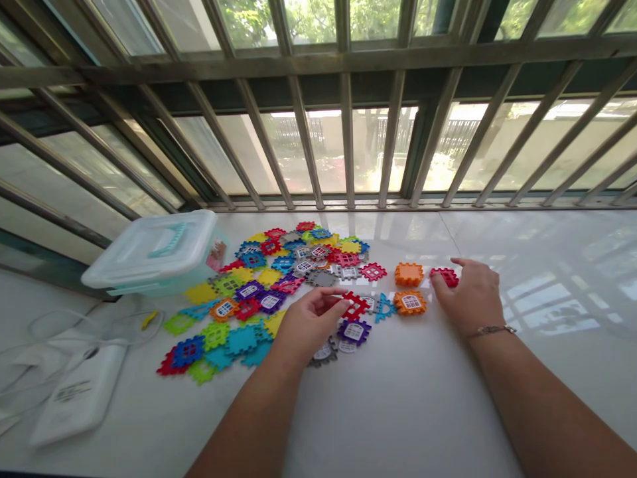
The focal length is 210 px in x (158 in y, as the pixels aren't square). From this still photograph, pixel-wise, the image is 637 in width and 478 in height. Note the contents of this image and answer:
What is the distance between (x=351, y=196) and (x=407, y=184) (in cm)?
18.9

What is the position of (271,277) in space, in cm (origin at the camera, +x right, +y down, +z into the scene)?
(-10.2, 11.6, 49.0)

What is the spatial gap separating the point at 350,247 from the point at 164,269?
364 mm

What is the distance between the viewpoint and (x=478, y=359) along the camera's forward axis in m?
0.267

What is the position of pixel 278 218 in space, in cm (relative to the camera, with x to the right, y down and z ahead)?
(-12.4, -8.8, 70.6)

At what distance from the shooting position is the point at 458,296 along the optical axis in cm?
31.2

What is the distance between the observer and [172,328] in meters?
0.434

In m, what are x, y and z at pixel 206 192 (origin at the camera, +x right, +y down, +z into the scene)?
(-0.374, -0.210, 0.774)

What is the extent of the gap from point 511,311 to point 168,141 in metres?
1.470

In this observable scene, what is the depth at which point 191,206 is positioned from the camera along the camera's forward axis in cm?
78.8

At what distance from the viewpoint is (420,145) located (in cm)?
50.7

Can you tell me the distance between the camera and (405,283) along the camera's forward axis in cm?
39.5

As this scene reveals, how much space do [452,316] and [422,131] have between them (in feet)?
1.803

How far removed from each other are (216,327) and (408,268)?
15.91 inches

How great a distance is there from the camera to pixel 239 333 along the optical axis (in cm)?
39.0

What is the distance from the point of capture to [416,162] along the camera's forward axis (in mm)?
547

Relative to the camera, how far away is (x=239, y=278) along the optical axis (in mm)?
484

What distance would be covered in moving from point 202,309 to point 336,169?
4.284 m
